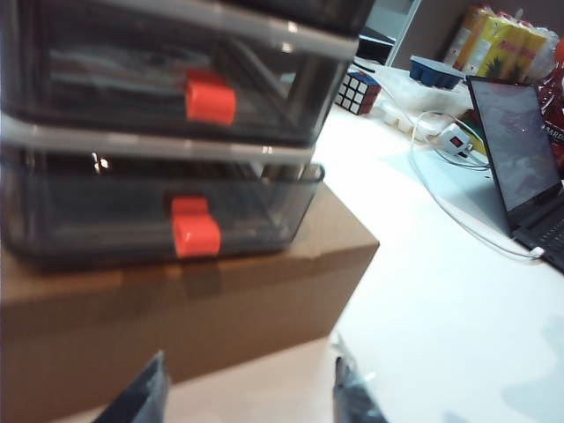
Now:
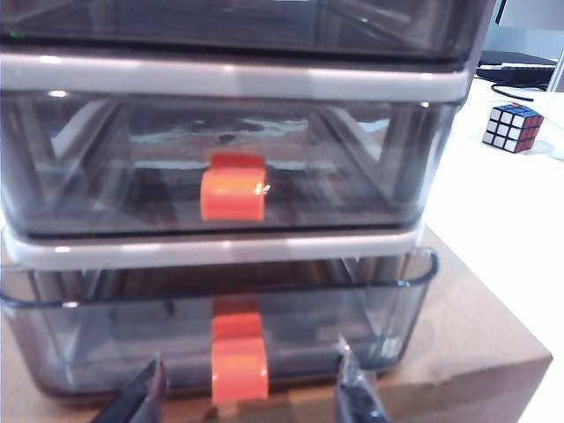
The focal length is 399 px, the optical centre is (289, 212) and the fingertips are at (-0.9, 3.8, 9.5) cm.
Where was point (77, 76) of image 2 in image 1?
out of view
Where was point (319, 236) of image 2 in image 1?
[250, 144]
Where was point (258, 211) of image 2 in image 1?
[230, 117]
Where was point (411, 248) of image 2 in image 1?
[308, 161]
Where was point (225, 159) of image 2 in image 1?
[197, 74]
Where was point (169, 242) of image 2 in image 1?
[144, 135]
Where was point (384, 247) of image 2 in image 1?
[291, 157]
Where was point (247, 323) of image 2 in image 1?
[197, 203]
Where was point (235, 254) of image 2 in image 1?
[193, 151]
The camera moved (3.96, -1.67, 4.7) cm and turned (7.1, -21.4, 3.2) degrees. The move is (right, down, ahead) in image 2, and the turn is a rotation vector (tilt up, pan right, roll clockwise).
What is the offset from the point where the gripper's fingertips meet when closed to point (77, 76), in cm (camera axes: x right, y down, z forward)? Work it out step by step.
Same point in image 1: out of view, so can't triangulate
Depth: about 9.4 cm
Right of the camera = (x - centre x) * depth / focal length = (77 - 289) * 9.4 / 399 = -5.0 cm
Down from the camera = (y - centre y) * depth / focal length = (76 - 212) * 9.4 / 399 = -3.2 cm
Offset = (right, down, depth) - fingertips = (-5.0, -3.2, 9.4) - (-0.9, 3.8, 9.5) = (-4.1, -7.0, -0.1) cm
Between the fingers? no
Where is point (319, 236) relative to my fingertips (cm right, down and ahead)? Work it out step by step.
Same point in image 1: (250, 144)
Lens distortion: small
Corrected for the turn = (250, 144) rotated by (-7.1, 21.4, -3.2) degrees = (399, 191)
Parallax in x = 399 - 319 = 80 px
Pixels from centre = 399 - 289 = 110 px
Depth = (focal length * move right - pixels from centre * move ahead) / parallax = (399 * 3.96 - 110 * 4.7) / 80 = (1580.04 - 517) / 80 = 1063.04 / 80 = 13.3 cm
Right of the camera = (x - centre x) * depth / focal length = (319 - 289) * 13.3 / 399 = 1.0 cm
Down from the camera = (y - centre y) * depth / focal length = (236 - 212) * 13.3 / 399 = 0.8 cm
Offset = (right, down, depth) - fingertips = (1.0, 0.8, 13.3) - (-0.9, 3.8, 9.5) = (1.9, -3.0, 3.8) cm
Between the fingers? no
